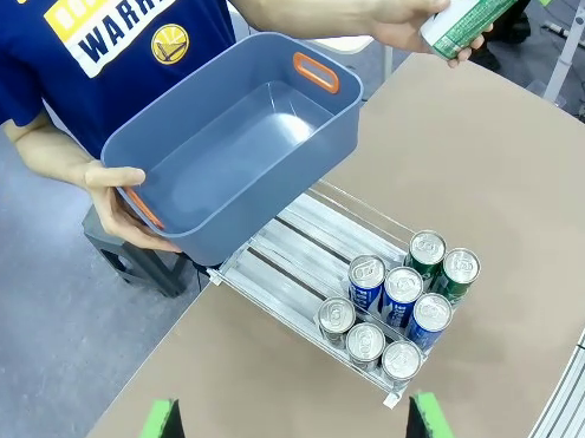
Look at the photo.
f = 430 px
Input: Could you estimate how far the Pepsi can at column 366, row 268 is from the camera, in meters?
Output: It's about 0.568 m away.
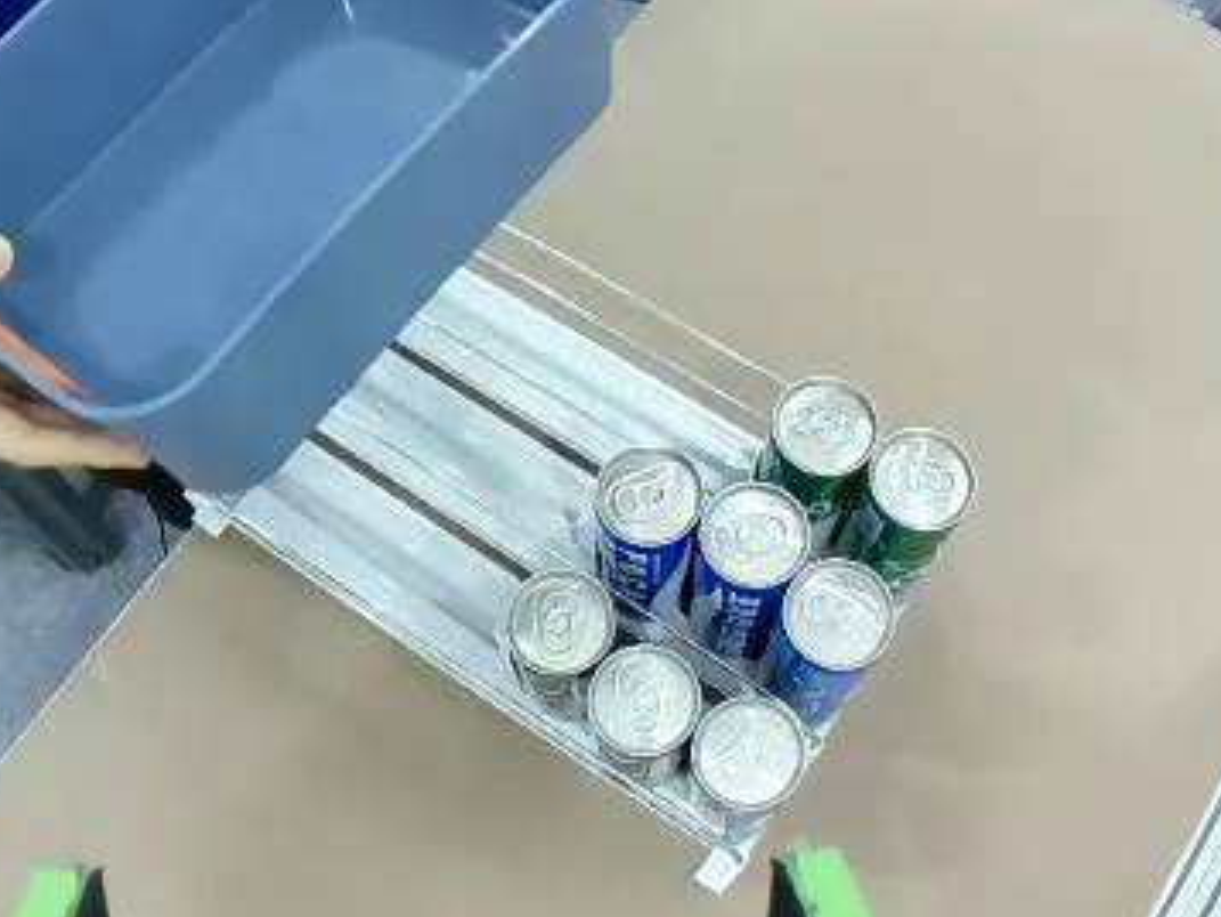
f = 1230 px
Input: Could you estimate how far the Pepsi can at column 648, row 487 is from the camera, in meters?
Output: It's about 0.568 m away.
